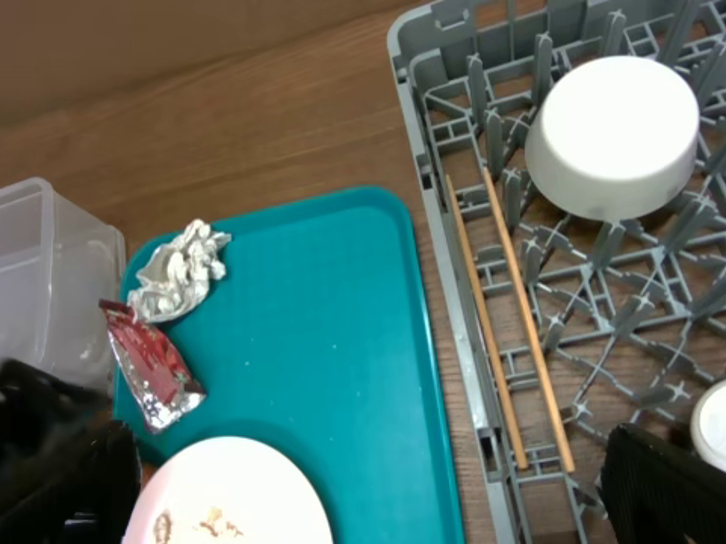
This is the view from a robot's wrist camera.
**Taking x to grow rightward, would the offset dx = x_object - x_centre for the crumpled wrapper be positive or negative?
A) negative
B) positive**
A

**If you crop this photo a little at a time from the top edge, which of the red packet at (150,370) or the crumpled wrapper gets cut off first?
A) the red packet
B) the crumpled wrapper**
B

**Hit the crumpled wrapper from its left side, as seen in the image: would it move toward the picture's middle?
A) no
B) yes**
B

